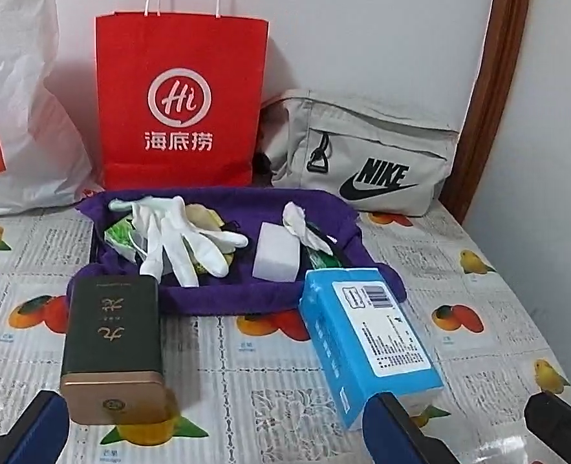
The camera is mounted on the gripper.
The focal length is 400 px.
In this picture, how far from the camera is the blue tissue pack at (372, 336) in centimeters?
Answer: Its depth is about 34.5 centimeters.
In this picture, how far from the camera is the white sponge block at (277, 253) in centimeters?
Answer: Its depth is about 45.9 centimeters.
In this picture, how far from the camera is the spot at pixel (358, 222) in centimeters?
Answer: Its depth is about 63.4 centimeters.
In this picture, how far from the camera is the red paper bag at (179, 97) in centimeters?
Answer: Its depth is about 50.8 centimeters.
